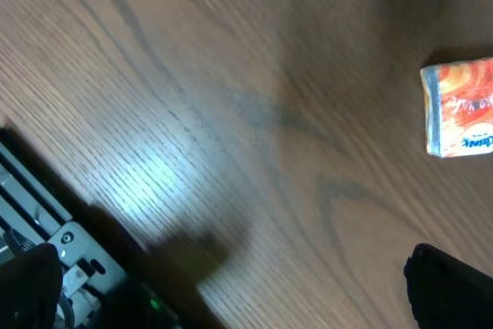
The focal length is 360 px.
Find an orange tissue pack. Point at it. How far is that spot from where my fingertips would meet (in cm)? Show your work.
Where the fingertips would meet: at (226, 266), depth ≈ 9.5 cm
Orange tissue pack: at (462, 84), depth ≈ 27.1 cm
Ahead = object depth − fingertip depth = 27.1 − 9.5 = 17.6 cm
Right of the fingertips ≈ 17.8 cm
Down from the fingertips ≈ -7.5 cm
Straight-line distance = √(ahead² + right² + down²) = √(17.6² + 17.8² + (-7.5)²) = 26.1 cm
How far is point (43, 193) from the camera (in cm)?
30.4
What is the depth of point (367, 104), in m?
0.31
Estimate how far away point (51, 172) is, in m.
0.32
